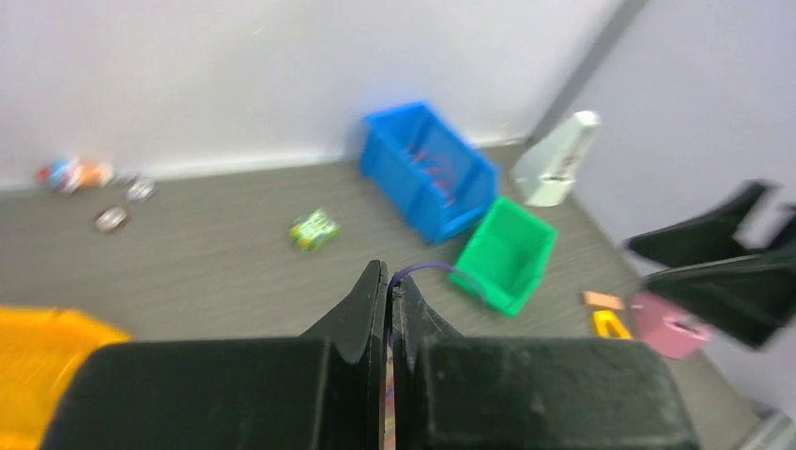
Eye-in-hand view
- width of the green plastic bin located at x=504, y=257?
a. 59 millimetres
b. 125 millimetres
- b
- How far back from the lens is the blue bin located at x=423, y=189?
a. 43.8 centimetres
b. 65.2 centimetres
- b
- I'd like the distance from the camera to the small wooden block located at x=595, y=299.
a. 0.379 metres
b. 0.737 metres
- b
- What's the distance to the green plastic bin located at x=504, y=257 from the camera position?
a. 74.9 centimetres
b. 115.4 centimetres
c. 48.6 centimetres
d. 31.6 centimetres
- a
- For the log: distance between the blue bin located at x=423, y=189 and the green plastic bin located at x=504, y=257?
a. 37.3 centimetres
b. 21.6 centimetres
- b
